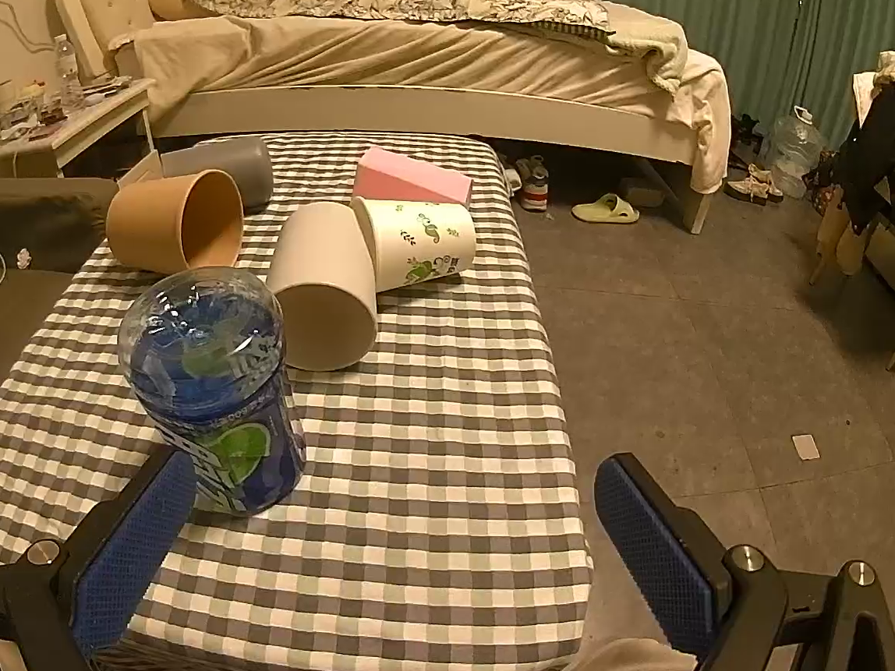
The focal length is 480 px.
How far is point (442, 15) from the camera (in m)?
1.136
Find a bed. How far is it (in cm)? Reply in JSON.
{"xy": [398, 55], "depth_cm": 117.9}
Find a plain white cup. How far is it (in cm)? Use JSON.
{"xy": [324, 289], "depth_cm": 25.7}
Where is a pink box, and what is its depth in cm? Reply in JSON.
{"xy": [412, 178], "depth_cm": 38.5}
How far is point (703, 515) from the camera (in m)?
0.694
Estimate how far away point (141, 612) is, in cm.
17.3
